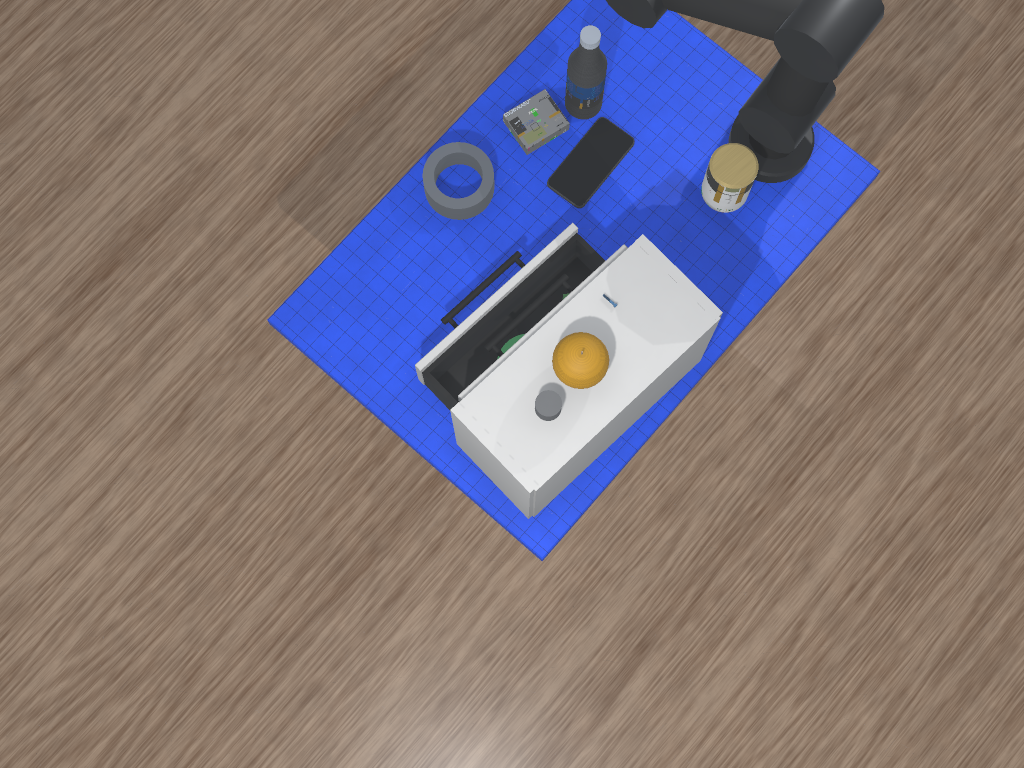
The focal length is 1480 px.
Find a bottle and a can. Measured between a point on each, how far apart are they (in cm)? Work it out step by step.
Bottle: at (586, 76), depth ≈ 222.1 cm
Can: at (729, 177), depth ≈ 222.3 cm
Offset in the image plane ≈ 26.3 cm
Depth offset = 222.3 - 222.1 = 0.2 cm
Total distance = sqrt(offset in the image plane^2 + depth offset^2) = sqrt(26.3^2 + 0.2^2) = 26.3 cm
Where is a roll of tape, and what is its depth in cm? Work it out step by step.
Pixel: (449, 159)
Edge pixels: (458, 142), (458, 219)
Apparent span = 219 - 142 = 77 px
Actual span ≈ 12.1 cm
Distance from the camera = focal length * actual span / apparent span = 1480 * 12.1 / 77 = 232.6 cm
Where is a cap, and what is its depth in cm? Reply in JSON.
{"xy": [548, 405], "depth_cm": 198.5}
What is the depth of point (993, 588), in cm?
299.2
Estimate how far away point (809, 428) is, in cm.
307.2
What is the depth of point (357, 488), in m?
3.044
